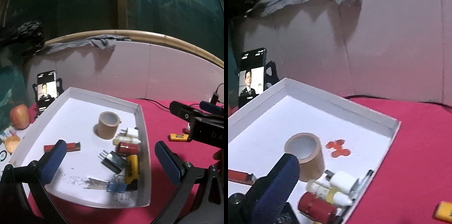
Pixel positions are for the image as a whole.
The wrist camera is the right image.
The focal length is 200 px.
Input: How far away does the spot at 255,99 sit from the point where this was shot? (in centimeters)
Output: 36.3 cm.
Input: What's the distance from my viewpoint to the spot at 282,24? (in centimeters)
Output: 45.5 cm.
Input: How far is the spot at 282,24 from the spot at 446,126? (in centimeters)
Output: 43.2 cm.
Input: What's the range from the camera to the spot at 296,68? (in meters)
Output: 0.509 m.
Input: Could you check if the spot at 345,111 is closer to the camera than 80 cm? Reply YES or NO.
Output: YES.
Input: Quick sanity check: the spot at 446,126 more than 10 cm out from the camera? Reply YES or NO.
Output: YES.
